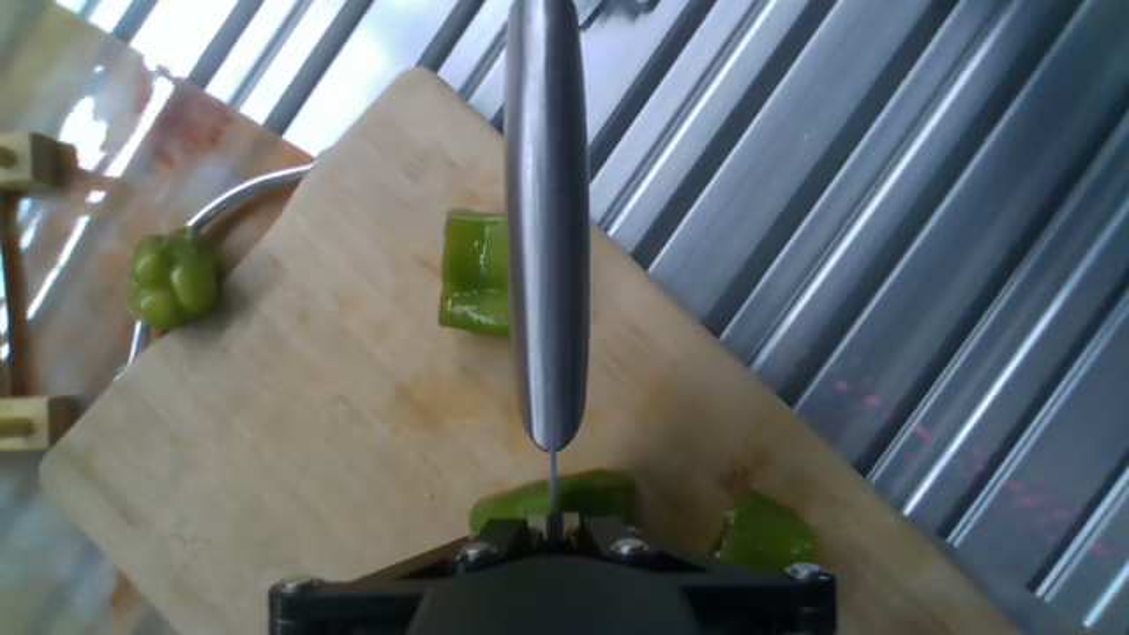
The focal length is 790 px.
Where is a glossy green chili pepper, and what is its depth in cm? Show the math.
Pixel: (173, 274)
Opposite edges: (172, 231), (172, 327)
Apparent size = 327 - 231 = 96 px
True size ≈ 3.7 cm
Distance from the camera = focal length * true size / apparent size = 790 * 3.7 / 96 = 30.4 cm
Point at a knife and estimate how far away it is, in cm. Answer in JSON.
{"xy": [547, 126], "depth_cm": 14.6}
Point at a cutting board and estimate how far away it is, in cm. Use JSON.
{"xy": [291, 448], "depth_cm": 31.7}
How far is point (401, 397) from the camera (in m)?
0.313
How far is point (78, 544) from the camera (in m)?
0.342
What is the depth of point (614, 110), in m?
0.327
